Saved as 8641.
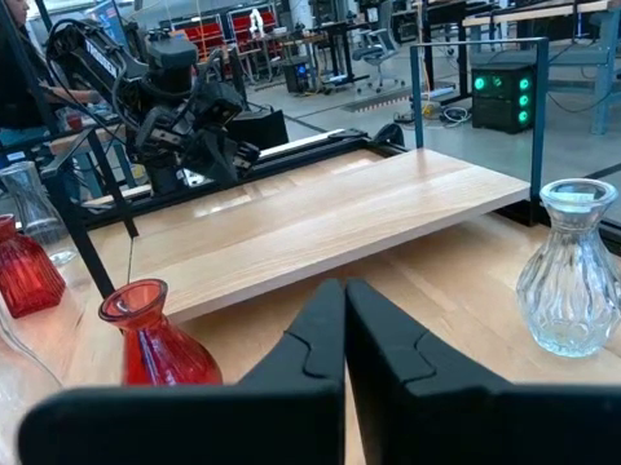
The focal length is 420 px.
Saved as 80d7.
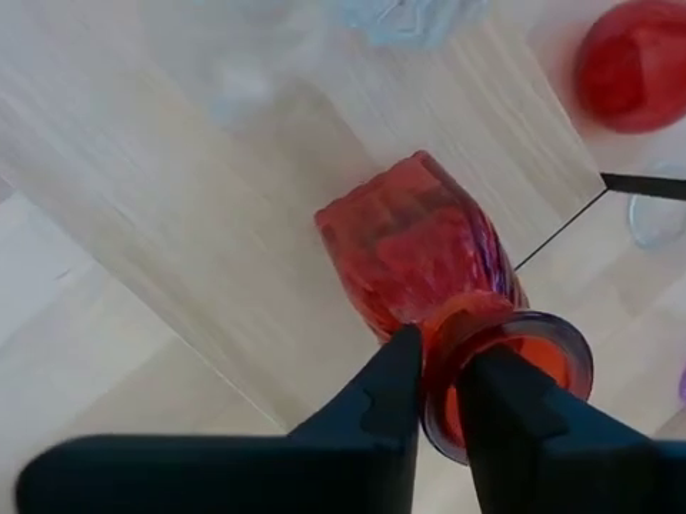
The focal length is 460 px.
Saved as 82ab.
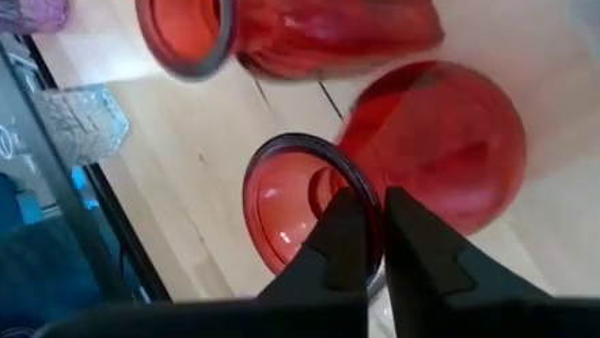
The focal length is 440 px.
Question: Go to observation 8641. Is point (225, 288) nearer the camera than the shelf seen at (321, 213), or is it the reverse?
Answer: Point (225, 288)

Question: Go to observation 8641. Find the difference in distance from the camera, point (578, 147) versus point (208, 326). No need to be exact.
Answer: 253 centimeters

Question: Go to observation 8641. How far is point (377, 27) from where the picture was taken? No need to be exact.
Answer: 482 centimeters

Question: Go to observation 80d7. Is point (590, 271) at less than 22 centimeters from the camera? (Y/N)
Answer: N

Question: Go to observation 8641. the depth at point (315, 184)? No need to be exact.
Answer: 52 centimeters

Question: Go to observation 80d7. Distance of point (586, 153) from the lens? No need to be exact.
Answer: 21 centimeters

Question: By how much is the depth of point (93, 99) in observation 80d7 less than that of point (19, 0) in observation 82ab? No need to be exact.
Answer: 22 centimeters

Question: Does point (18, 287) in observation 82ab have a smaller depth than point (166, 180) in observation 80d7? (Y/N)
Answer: N

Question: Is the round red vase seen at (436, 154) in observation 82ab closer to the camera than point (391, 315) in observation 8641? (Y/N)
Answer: N

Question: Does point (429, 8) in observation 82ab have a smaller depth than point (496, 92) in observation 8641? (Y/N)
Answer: Y

